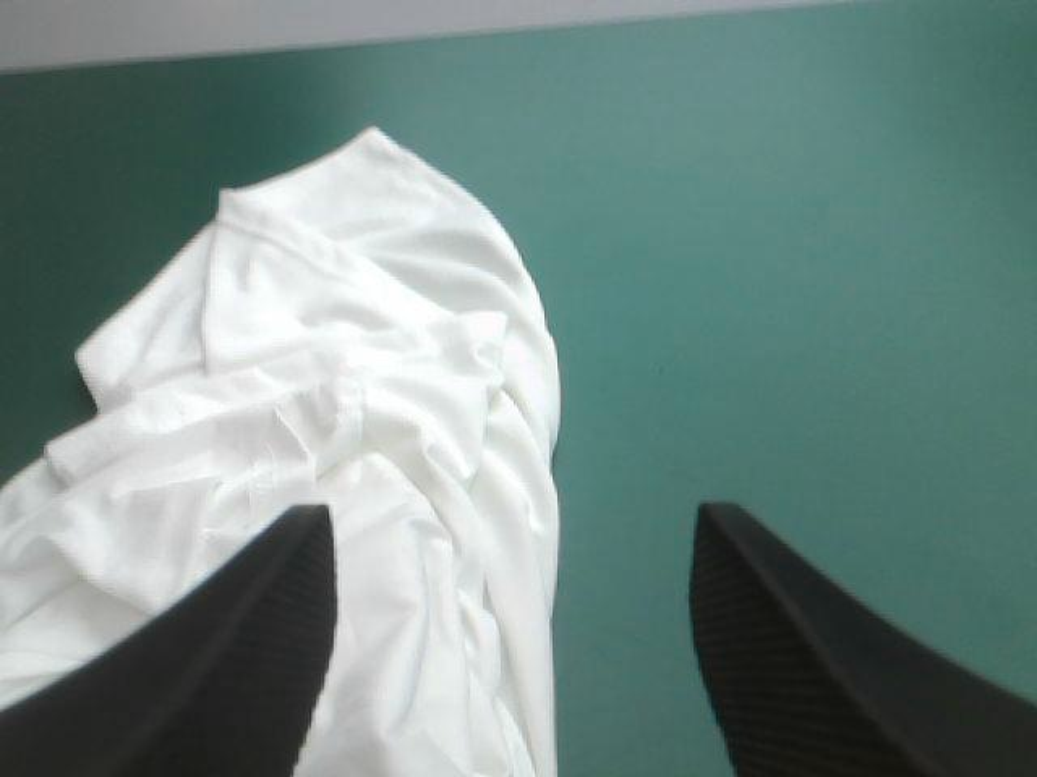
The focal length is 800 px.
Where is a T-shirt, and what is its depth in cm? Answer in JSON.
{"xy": [358, 373], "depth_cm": 38.0}
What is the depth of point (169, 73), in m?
0.59
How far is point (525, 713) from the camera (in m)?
0.28
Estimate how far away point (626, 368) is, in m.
0.39
